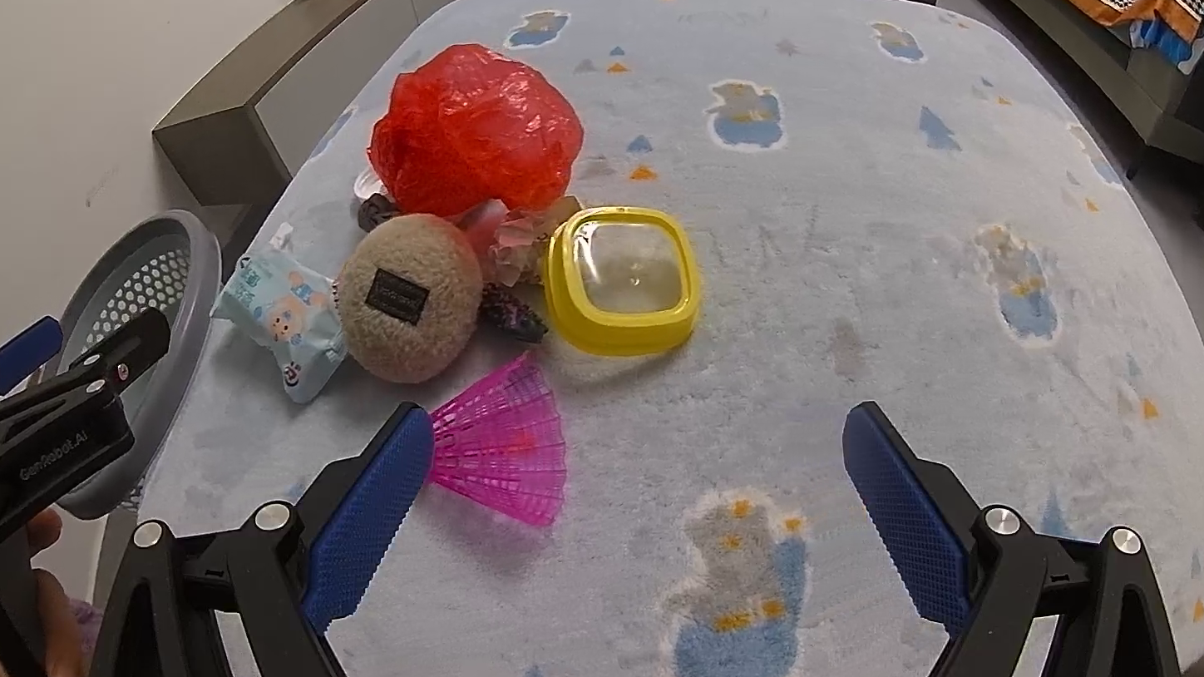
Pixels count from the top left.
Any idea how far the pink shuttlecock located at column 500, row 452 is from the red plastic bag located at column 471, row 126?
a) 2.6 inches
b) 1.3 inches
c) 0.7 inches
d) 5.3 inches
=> d
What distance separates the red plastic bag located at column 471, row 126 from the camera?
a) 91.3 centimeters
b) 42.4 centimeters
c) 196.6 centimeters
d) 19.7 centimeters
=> d
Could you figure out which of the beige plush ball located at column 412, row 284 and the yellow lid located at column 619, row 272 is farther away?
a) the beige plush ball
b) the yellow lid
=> b
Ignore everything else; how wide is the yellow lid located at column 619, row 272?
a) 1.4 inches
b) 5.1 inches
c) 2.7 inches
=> c
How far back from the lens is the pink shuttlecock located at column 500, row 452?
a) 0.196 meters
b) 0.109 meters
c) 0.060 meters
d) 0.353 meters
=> a
